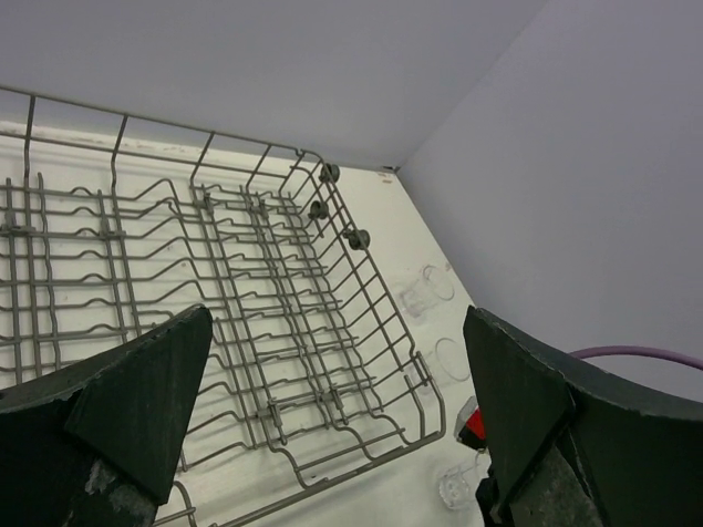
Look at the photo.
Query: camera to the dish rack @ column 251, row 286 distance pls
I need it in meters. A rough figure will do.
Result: 0.55 meters.
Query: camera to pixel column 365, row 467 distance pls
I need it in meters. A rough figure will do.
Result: 0.42 meters.
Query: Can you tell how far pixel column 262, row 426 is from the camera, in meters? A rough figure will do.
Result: 0.45 meters.
